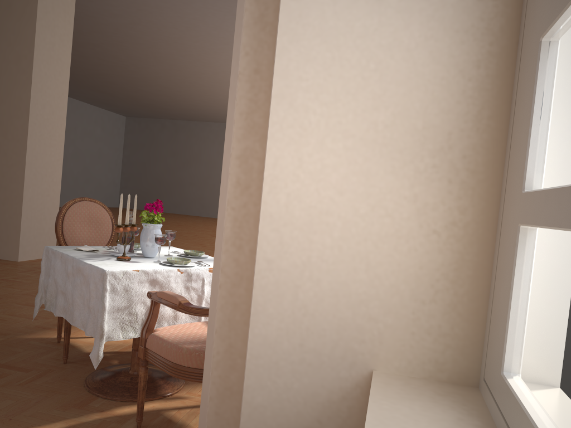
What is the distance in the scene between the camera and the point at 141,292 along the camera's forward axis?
2.17 meters

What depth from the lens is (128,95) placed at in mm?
16466

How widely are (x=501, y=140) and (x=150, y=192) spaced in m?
21.7

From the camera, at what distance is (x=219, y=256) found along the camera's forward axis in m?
1.00

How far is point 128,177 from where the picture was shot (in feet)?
71.2

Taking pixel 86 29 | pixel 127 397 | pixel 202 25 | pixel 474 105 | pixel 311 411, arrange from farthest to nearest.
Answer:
pixel 86 29 → pixel 202 25 → pixel 127 397 → pixel 311 411 → pixel 474 105

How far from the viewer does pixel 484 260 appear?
70cm

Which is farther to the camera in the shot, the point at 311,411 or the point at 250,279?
the point at 250,279

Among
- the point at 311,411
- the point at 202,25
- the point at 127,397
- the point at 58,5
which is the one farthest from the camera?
the point at 202,25

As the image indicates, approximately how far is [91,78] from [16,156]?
9.42 meters

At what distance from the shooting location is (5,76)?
590 cm

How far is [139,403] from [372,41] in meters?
1.90

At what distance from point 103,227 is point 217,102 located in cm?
1353

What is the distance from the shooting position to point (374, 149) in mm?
736

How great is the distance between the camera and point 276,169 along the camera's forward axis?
769 millimetres

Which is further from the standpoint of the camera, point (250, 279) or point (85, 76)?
point (85, 76)

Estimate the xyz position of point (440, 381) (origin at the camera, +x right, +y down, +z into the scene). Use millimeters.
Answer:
(226, 236, 722)

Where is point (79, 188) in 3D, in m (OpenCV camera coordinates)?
(-7.95, -1.23, 19.08)

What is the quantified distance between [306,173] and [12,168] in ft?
20.1

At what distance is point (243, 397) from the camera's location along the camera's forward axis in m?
0.79

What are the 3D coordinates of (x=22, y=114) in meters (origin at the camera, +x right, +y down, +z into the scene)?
(-3.12, -1.25, 5.86)

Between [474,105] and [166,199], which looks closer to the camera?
[474,105]

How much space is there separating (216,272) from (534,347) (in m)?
0.64
